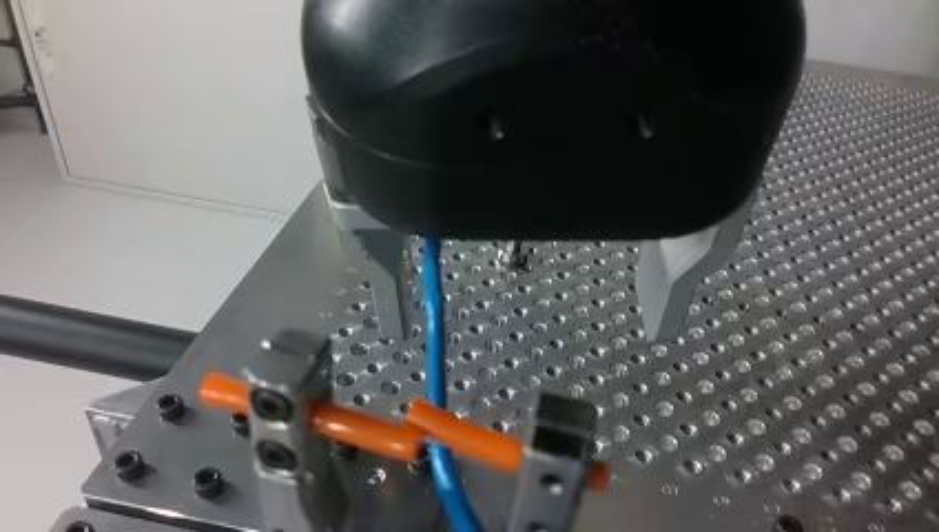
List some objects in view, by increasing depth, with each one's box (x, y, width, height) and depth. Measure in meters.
1. black bolt: [113, 452, 33, 29], 0.243 m
2. black bolt: [193, 468, 31, 31], 0.245 m
3. black bolt: [332, 441, 27, 20], 0.257 m
4. black bolt: [230, 412, 20, 25], 0.264 m
5. black bolt: [157, 395, 29, 26], 0.268 m
6. black pipe: [0, 295, 195, 86], 0.341 m

